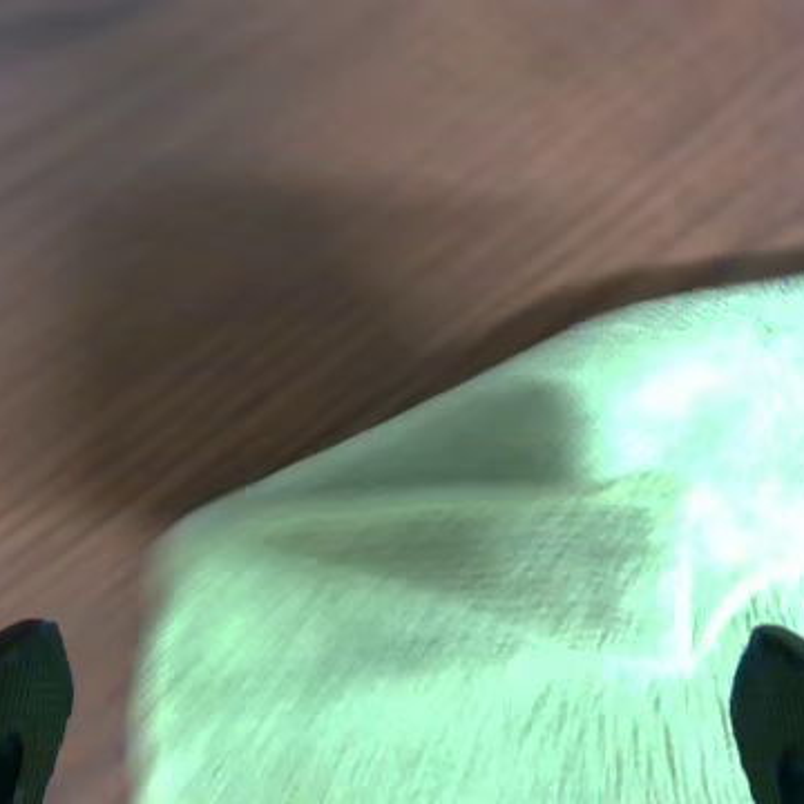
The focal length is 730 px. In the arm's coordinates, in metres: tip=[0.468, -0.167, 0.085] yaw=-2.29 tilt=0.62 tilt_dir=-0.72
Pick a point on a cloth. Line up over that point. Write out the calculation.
Cloth: pixel (793, 454)
Where the gripper would land: (389, 599)
Offset right in the image ≈ 0.094 m
Offset up in the image ≈ 0.035 m
Image right, in the arm's axes = (cos(yaw), sin(yaw)) = (cos(-2.29), sin(-2.29)) = (-0.659, -0.752)
Image up, in the arm's axes = (-sin(yaw), cos(yaw)) = (0.752, -0.659)
Move = offset right × image right + offset up × image up = 0.094 × (-0.659, -0.752) + 0.035 × (0.752, -0.659) = (-0.036, -0.094) m
Goal = tip + move = (0.468, -0.167) + (-0.036, -0.094) = (0.432, -0.261) m
Length of the move = √((-0.036)² + (-0.094)²) = 0.101 m
Already lined up (within 0.02 m)? 0.101 ≥ 0.02, so no
